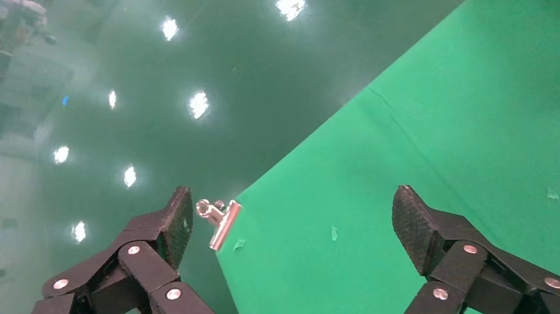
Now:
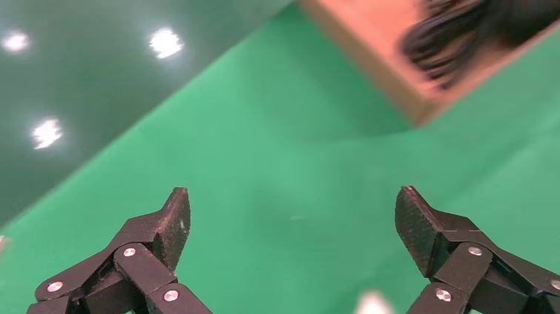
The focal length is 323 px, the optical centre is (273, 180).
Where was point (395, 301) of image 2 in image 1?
out of view
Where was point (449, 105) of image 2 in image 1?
out of view
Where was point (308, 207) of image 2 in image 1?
[557, 193]
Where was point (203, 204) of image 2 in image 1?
[421, 188]
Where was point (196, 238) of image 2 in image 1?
hidden
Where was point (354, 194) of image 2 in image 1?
out of view
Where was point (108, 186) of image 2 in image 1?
[320, 171]
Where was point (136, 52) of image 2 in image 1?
[332, 39]
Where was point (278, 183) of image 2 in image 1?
[513, 167]
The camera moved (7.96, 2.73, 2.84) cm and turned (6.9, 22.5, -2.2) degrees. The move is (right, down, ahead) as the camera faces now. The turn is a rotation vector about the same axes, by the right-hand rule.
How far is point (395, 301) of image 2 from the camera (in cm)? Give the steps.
In image 1: out of view, so can't triangulate
Estimated depth ≈ 25.4 cm
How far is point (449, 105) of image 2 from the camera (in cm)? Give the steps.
In image 1: out of view, so can't triangulate
Estimated depth ≈ 27.7 cm
